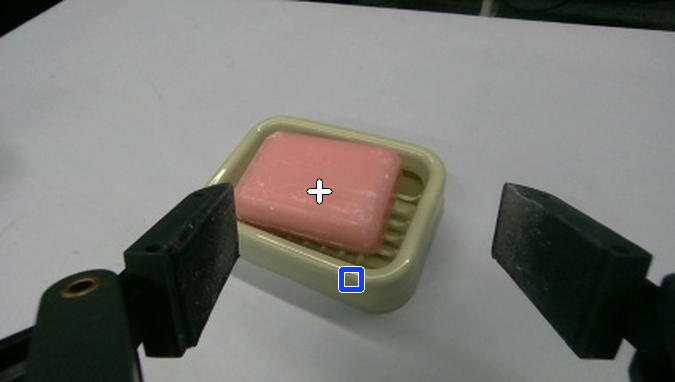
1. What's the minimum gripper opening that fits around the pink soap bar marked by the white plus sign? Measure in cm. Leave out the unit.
5.3
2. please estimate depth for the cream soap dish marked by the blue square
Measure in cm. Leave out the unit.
15.2
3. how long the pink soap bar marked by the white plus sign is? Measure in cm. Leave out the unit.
7.5
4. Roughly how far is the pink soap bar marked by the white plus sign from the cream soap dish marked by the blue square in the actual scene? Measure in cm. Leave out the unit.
4.2
